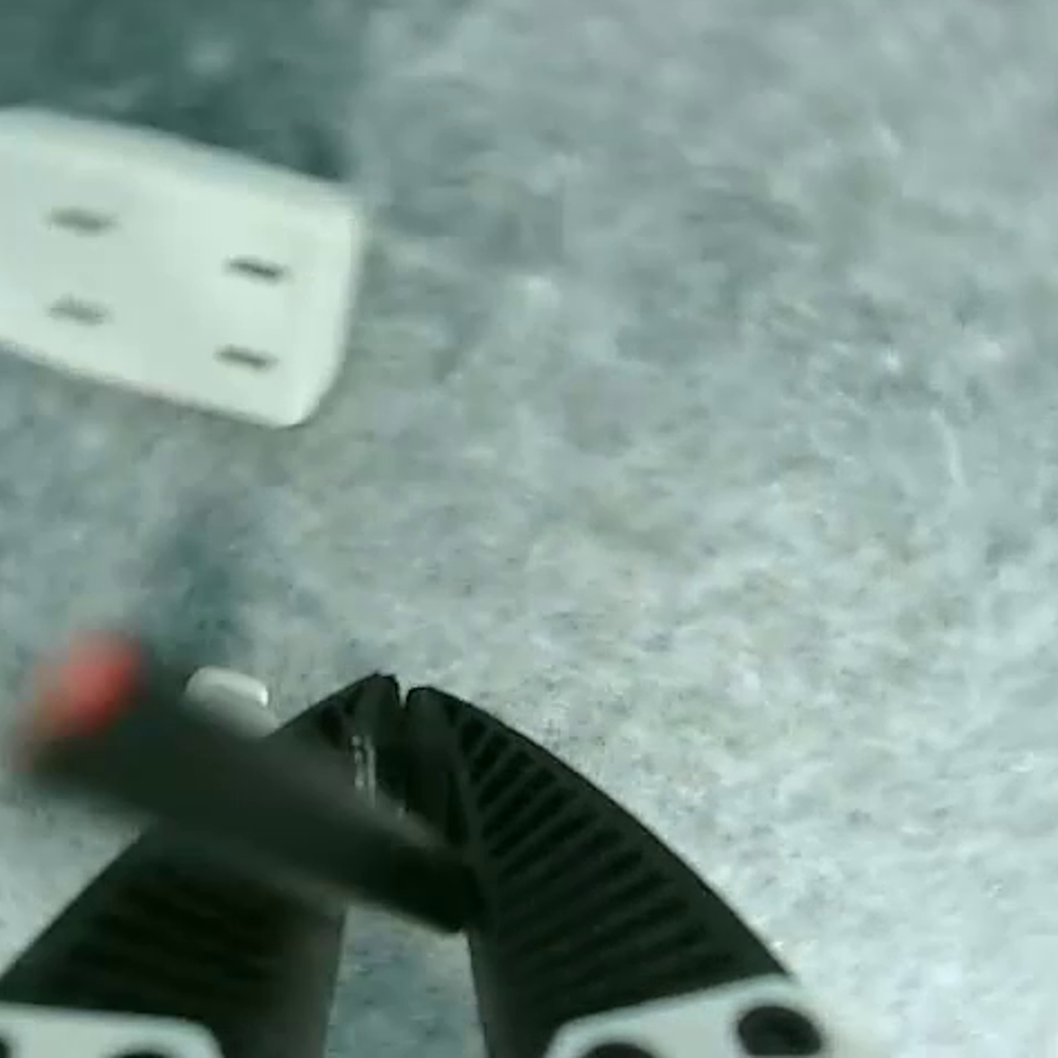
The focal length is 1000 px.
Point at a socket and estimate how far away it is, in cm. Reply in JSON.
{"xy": [139, 266], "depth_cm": 12.5}
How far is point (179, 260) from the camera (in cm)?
12.5
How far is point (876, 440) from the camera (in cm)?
15.3
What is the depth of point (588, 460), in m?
0.154
